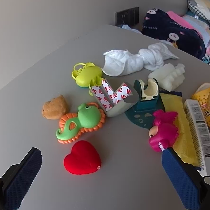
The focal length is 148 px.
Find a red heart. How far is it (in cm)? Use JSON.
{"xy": [82, 157], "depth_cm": 18.0}
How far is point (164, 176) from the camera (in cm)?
17.9
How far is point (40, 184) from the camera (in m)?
0.18
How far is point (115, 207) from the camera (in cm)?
15.9
